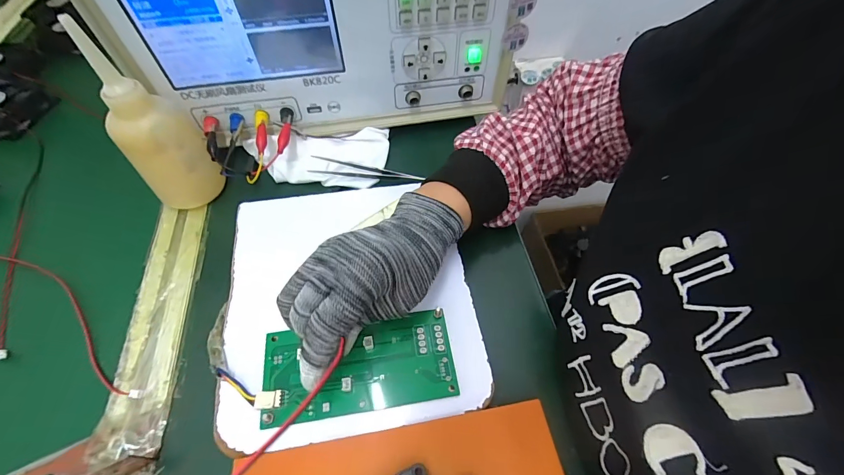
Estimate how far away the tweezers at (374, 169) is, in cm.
37.2
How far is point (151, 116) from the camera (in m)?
0.274
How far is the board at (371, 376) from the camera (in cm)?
26.0
